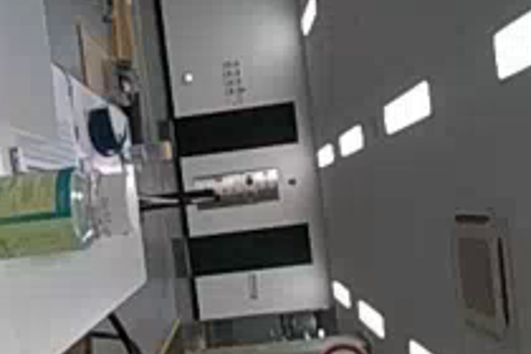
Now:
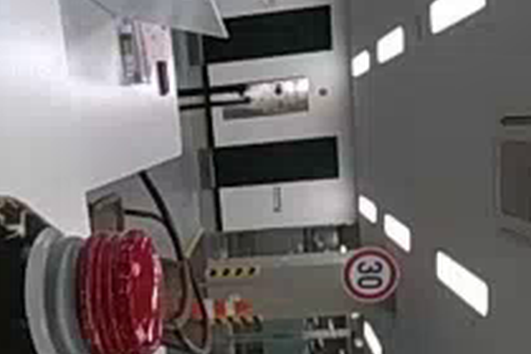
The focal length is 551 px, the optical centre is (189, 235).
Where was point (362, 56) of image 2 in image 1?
[327, 149]
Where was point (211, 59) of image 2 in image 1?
[185, 153]
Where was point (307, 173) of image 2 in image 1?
[281, 259]
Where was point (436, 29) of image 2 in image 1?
[390, 130]
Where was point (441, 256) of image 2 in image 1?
[413, 345]
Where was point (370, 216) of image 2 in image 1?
[345, 301]
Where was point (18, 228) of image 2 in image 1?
out of view
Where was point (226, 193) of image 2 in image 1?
[202, 281]
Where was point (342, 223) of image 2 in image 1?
[319, 308]
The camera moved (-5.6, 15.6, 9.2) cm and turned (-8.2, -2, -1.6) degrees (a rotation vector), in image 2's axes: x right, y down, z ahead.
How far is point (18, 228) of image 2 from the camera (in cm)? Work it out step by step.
Match in image 1: out of view, so can't triangulate
Depth by eye ≈ 16.0 cm
